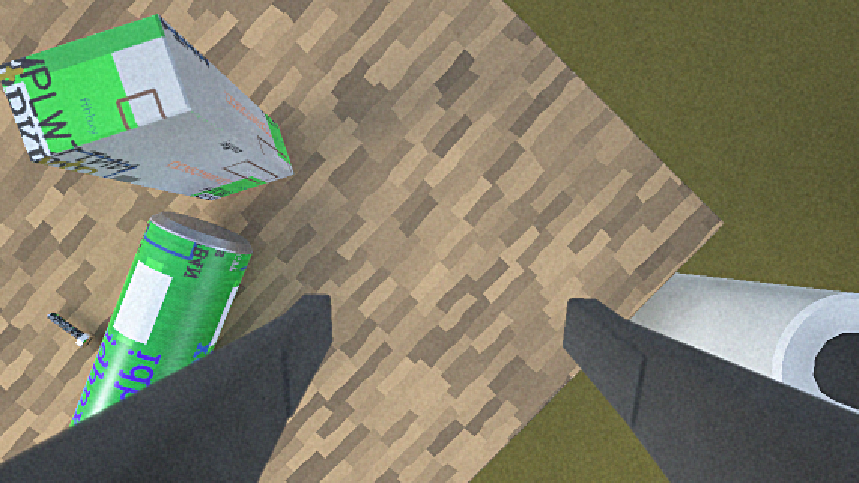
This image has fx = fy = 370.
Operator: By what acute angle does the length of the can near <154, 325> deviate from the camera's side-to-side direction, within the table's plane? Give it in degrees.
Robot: roughly 66 deg
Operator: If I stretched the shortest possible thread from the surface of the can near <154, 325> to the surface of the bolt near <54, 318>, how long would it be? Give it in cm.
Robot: roughly 2.9 cm
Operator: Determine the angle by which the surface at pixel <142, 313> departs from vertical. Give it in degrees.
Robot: roughly 87 deg
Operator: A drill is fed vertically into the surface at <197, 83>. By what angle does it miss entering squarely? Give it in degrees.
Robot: roughly 90 deg
